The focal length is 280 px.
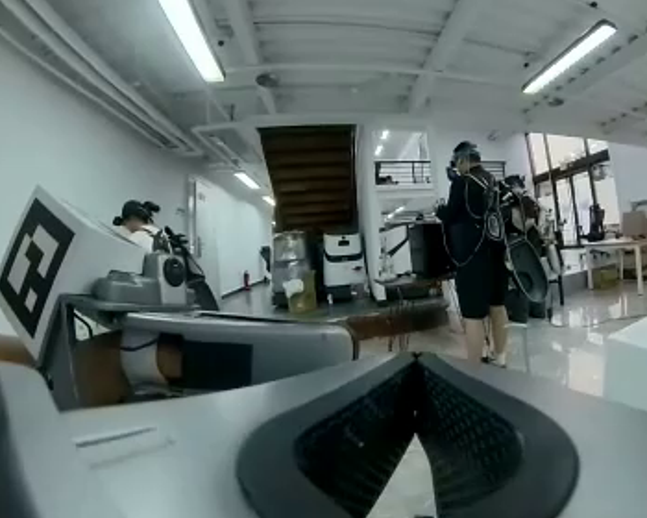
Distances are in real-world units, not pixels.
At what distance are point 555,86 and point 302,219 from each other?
410.8 cm

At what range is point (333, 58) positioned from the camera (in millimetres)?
2288

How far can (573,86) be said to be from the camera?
1.932 metres

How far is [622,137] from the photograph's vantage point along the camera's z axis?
2.677 meters

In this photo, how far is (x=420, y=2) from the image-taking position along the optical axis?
1.476m

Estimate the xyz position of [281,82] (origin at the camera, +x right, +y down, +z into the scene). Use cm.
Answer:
(-53.7, -180.7, 269.7)

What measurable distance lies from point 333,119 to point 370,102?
494mm

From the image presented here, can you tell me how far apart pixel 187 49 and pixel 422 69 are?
1.949 meters

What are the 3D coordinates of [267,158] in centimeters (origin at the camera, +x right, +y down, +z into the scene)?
(-83.8, -138.2, 391.6)

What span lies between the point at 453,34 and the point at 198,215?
435.9cm

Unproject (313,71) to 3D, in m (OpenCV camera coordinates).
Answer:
(-0.208, -1.825, 2.481)

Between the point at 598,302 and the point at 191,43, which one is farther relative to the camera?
the point at 598,302

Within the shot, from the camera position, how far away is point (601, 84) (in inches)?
71.10

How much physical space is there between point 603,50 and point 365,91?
2.659 metres

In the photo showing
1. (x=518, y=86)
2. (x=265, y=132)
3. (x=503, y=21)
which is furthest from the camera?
(x=265, y=132)

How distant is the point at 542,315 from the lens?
99.83 inches

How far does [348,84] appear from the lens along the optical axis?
8.819ft

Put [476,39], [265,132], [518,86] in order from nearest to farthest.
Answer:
[476,39] → [518,86] → [265,132]

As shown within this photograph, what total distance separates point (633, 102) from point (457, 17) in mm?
3406

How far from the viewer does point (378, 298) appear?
3.419 m

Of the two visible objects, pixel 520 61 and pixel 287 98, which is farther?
pixel 287 98

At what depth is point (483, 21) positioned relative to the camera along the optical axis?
1510 millimetres

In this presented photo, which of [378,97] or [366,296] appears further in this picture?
[366,296]
